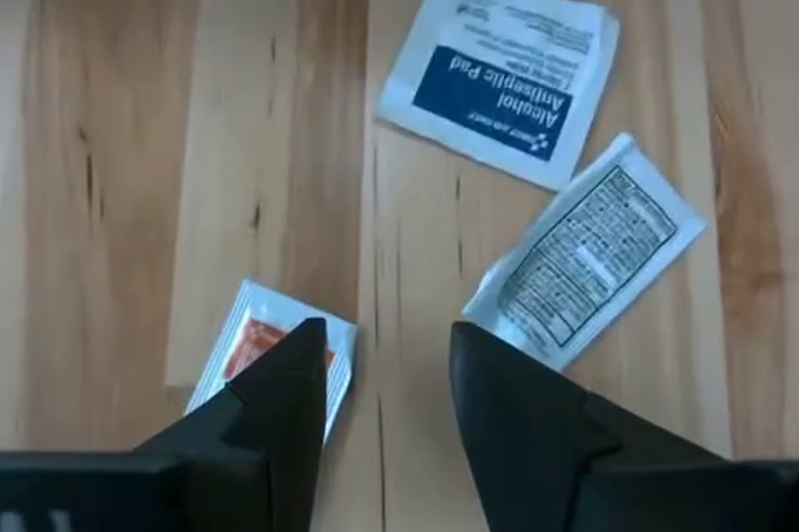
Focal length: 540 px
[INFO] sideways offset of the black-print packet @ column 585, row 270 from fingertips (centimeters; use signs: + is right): +4.6
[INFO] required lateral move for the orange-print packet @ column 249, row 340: left
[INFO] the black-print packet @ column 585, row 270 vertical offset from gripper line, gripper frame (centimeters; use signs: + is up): +0.9
